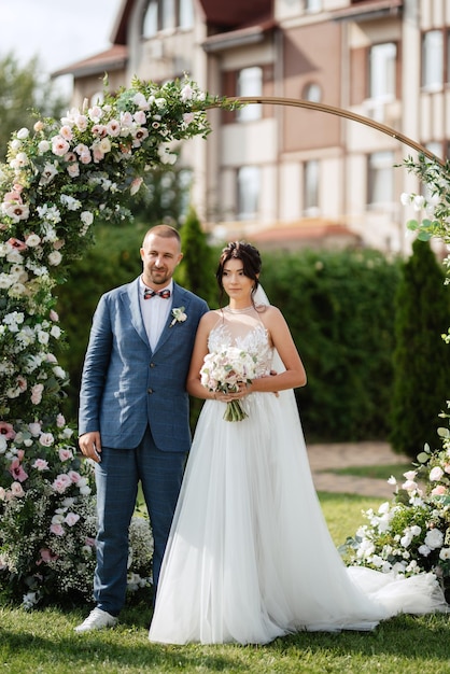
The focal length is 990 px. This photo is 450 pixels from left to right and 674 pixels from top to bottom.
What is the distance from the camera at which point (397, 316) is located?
1257 cm

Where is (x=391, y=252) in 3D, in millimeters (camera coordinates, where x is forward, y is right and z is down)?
(18172, 3068, -1559)

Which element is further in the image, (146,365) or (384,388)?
(384,388)

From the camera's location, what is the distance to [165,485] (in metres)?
5.33

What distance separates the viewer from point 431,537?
6.07 metres

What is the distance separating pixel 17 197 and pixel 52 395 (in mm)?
1239

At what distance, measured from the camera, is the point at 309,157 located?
2342 centimetres

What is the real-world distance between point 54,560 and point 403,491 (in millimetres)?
2354

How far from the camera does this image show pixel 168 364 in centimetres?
533

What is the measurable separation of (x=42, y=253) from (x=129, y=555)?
1.92 metres

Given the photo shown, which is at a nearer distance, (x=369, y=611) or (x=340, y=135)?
(x=369, y=611)

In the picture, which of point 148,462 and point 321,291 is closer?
point 148,462

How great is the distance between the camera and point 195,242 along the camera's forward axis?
12.0m

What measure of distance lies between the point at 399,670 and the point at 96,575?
1759 mm

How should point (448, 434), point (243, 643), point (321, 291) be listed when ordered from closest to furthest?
point (243, 643), point (448, 434), point (321, 291)

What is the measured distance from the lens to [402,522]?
20.5ft

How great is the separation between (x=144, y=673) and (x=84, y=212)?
2497 millimetres

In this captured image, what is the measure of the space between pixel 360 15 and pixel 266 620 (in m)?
19.1

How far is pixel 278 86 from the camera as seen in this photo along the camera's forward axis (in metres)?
23.8

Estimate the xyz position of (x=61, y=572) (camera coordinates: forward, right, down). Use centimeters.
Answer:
(586, -97, 140)

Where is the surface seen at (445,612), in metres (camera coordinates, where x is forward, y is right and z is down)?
(5.70, 1.27, 1.59)

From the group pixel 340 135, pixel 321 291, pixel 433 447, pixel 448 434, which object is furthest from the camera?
pixel 340 135

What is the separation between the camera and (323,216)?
2344cm
